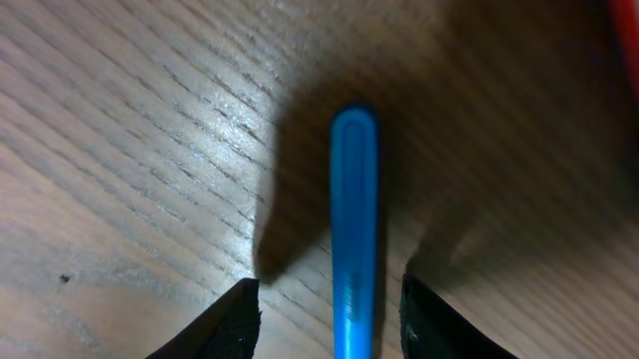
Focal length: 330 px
Compare point (561, 18) with point (161, 231): which one is closer to the camera?
A. point (561, 18)
B. point (161, 231)
A
Distance of point (157, 52) from the lens?
A. 1.1 inches
B. 1.8 inches
C. 2.9 inches
D. 4.6 inches
C
What's the camera depth reading for point (126, 247)?
A. 7.5 inches
B. 2.0 inches
C. 3.9 inches
D. 14.3 inches
C
Is point (141, 83) less than 1.5 inches out from the lens?
A. No
B. Yes
A
How far does point (342, 229) lie from the point of view of this shot?
A. 3.3 inches
B. 2.3 inches
A
what depth is point (428, 191) at
A. 0.7 inches
B. 0.3 inches
C. 1.5 inches
D. 3.3 inches
D
